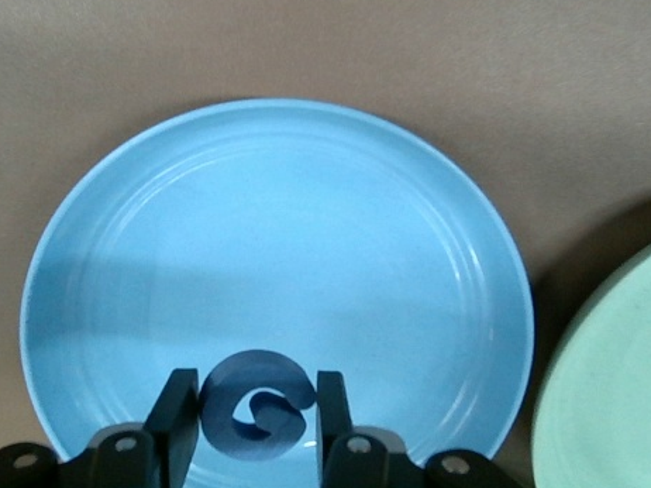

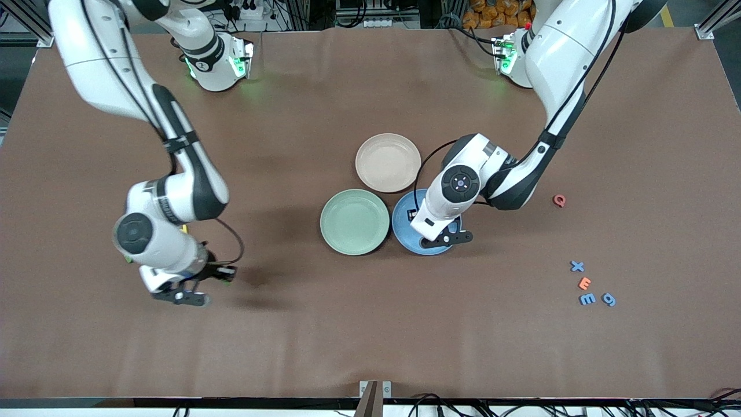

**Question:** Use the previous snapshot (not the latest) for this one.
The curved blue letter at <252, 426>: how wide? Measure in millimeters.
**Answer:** approximately 30 mm

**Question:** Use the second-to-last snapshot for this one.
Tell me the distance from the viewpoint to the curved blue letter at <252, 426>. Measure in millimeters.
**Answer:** approximately 155 mm

